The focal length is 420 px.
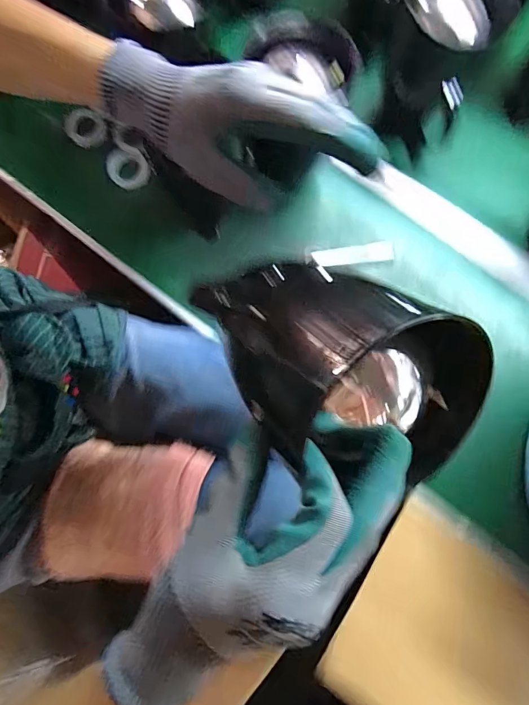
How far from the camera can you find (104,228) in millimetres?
674

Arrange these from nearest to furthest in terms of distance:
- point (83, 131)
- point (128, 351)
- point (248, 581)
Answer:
point (248, 581)
point (128, 351)
point (83, 131)

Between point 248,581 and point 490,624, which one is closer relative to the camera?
point 248,581

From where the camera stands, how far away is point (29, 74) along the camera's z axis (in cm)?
33.0

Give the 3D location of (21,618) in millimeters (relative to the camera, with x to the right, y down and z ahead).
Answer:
(-314, 345, 544)

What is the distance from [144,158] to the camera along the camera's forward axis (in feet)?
2.127

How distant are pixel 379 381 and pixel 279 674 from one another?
2.317ft

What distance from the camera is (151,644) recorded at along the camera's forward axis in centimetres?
21.7

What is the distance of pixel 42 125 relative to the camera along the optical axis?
0.637 m

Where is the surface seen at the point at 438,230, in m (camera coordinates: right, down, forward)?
(0.259, -0.181, 0.626)

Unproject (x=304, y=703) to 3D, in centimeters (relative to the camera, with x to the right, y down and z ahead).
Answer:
(6.6, 57.4, 68.8)

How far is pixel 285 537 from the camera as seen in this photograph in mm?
198

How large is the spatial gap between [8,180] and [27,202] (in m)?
0.042

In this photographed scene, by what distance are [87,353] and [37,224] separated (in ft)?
0.974

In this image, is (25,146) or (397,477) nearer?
(397,477)

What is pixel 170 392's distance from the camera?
458mm

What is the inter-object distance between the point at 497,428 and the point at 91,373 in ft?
1.793

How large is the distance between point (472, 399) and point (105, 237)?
62.1 cm

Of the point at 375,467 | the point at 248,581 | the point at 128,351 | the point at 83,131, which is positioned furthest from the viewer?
the point at 83,131

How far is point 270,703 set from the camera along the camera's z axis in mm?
691

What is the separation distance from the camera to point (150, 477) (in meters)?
0.447

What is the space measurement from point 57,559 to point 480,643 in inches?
18.23

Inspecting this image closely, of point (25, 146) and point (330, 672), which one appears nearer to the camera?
point (330, 672)
